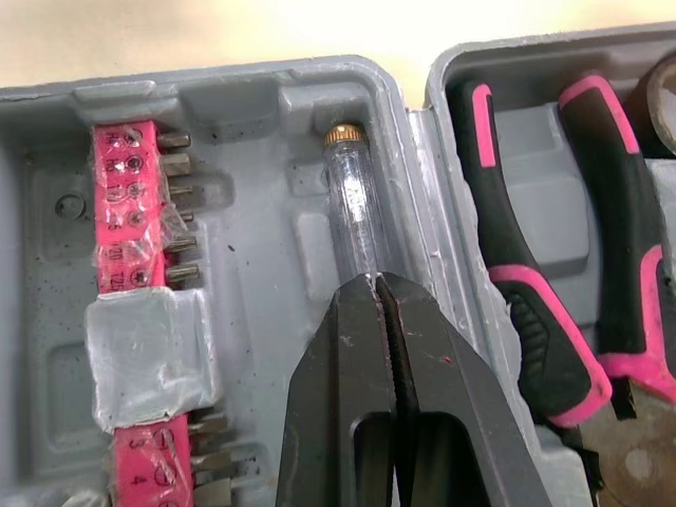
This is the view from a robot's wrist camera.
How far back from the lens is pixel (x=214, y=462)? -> 9.9cm
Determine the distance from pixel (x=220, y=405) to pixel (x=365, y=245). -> 5.6cm
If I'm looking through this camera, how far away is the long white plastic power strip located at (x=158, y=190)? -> not in frame
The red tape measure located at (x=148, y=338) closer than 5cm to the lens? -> no red tape measure visible
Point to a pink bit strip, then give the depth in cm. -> (x=138, y=275), 10.2cm
